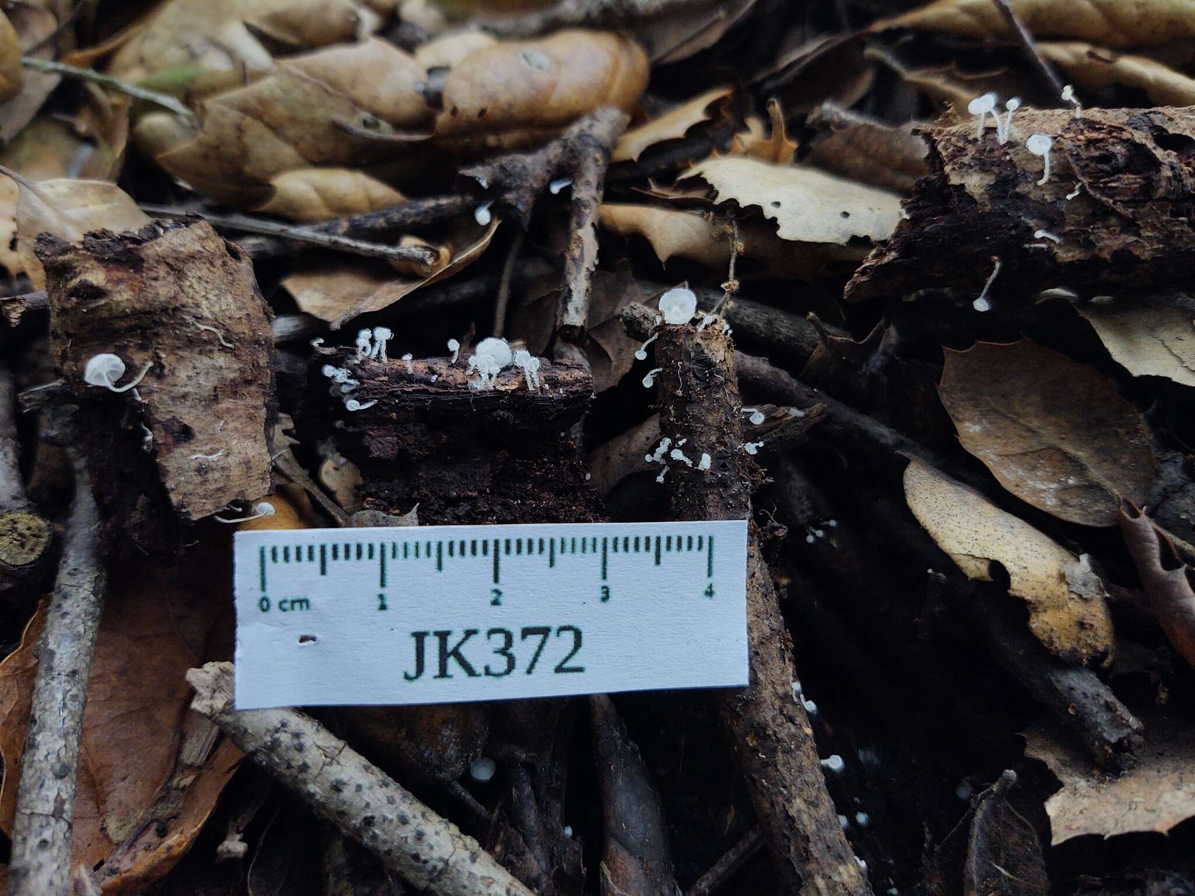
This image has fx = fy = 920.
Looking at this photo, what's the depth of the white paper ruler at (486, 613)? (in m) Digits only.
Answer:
0.082
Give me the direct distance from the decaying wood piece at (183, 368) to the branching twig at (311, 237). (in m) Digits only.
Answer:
0.032
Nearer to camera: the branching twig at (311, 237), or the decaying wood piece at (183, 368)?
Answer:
decaying wood piece
